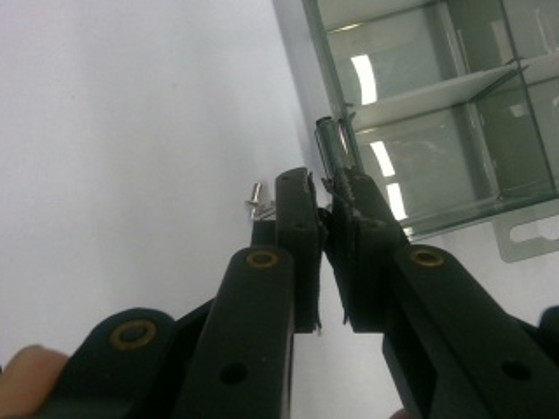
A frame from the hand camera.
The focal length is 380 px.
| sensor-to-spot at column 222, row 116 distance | 0.180 m |
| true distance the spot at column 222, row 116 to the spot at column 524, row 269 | 0.157 m |
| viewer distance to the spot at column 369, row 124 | 0.165 m |
